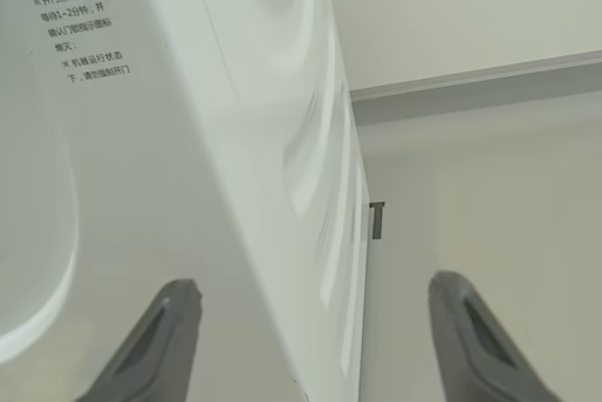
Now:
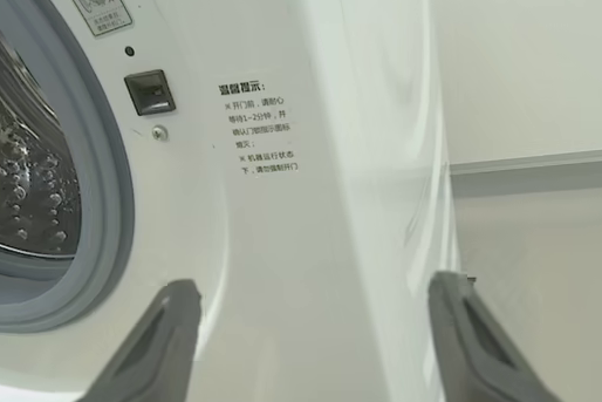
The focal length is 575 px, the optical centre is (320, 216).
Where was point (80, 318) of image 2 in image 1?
out of view
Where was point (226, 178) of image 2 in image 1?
[53, 89]
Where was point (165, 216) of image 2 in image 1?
[3, 143]
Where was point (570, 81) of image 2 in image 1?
out of view
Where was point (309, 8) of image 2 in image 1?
out of view
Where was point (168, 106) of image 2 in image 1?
out of view
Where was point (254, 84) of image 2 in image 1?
out of view
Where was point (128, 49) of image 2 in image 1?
out of view
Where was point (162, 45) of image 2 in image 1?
out of view
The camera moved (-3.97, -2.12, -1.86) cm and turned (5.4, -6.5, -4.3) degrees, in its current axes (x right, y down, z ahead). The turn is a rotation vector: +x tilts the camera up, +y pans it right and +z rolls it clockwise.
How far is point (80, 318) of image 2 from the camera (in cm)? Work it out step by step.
Same point in image 1: out of view, so can't triangulate
Depth ≈ 42.3 cm
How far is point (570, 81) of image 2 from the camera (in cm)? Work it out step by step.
Same point in image 1: out of view, so can't triangulate
Depth ≈ 81.8 cm
